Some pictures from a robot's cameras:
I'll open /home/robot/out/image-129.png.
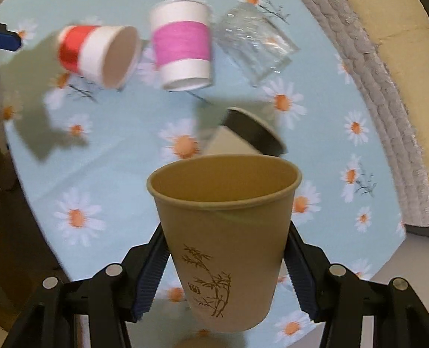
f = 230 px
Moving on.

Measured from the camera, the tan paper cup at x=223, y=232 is 7.8 centimetres away.
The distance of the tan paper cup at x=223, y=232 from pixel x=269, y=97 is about 24.5 centimetres.
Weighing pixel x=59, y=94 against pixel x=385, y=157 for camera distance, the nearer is pixel x=59, y=94.
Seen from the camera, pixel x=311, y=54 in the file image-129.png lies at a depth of 29.3 centimetres.
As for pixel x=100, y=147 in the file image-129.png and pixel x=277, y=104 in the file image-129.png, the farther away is pixel x=277, y=104 in the file image-129.png.
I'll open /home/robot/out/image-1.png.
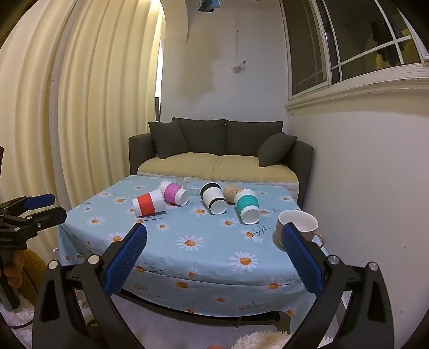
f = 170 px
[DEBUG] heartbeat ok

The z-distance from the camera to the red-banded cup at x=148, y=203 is 45.3 centimetres.
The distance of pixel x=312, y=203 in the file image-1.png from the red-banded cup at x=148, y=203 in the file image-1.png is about 99.4 centimetres.
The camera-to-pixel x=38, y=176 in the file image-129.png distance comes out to 23.0 centimetres.
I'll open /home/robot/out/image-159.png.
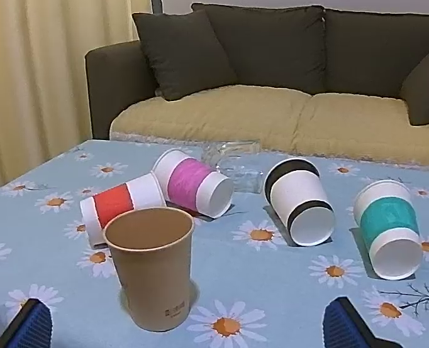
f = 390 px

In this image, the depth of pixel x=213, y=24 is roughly 146.3 centimetres.
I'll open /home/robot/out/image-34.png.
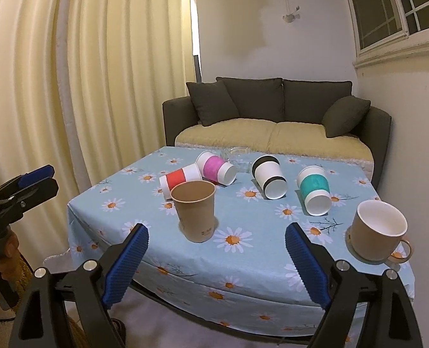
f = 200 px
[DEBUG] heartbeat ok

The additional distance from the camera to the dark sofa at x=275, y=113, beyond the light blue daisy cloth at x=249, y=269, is 113.0 centimetres.
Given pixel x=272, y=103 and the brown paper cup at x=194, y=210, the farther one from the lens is pixel x=272, y=103.
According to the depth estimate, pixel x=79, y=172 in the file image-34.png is 82.7 centimetres from the camera.
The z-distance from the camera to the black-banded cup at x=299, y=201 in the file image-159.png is 41.6 centimetres.
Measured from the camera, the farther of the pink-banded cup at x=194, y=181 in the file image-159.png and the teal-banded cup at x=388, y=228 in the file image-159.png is the pink-banded cup.
